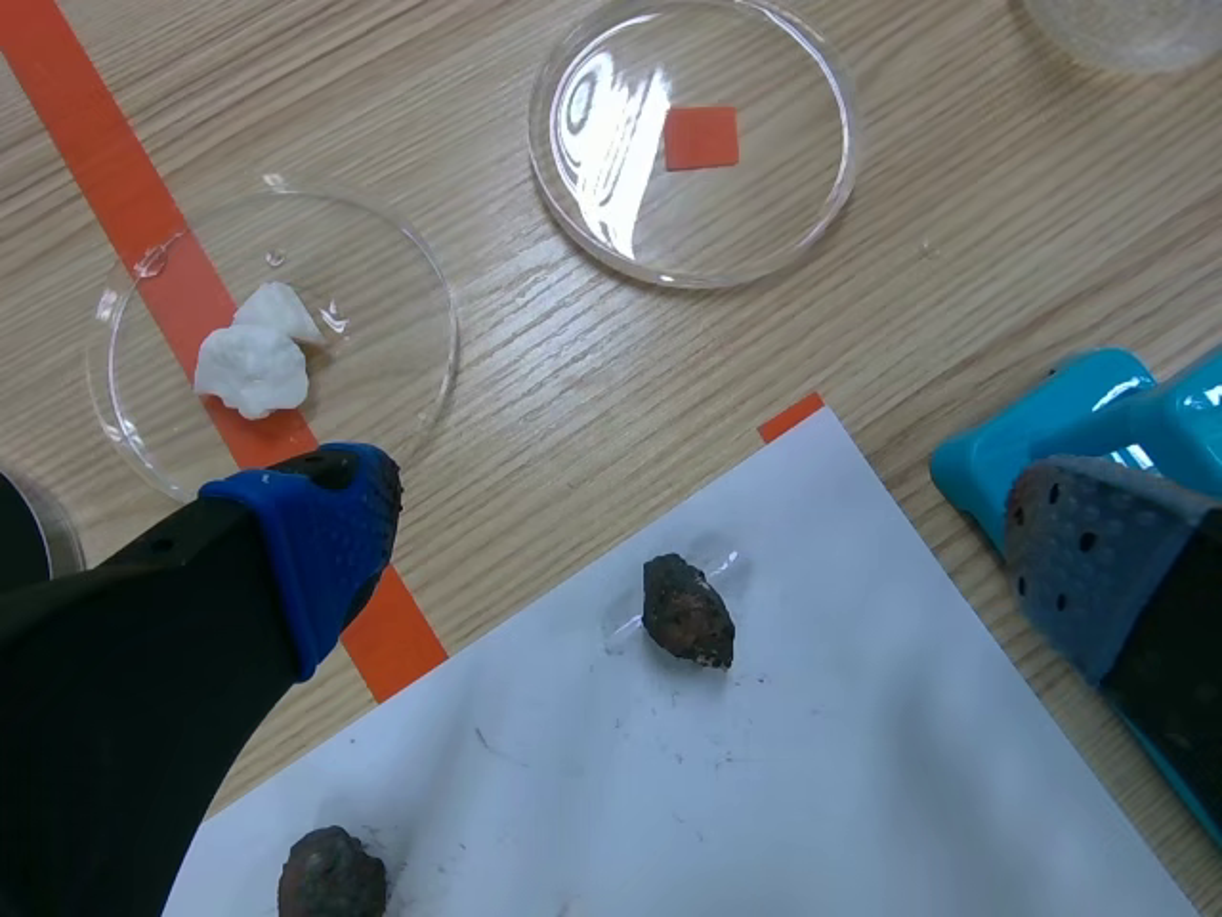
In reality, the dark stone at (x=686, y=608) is 1.9 cm wide.
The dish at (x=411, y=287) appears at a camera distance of 20.2 cm.
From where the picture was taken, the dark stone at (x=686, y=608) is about 16.8 cm away.
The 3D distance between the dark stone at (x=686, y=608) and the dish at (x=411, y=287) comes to 11.3 cm.
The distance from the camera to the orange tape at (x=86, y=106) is 21.0 cm.
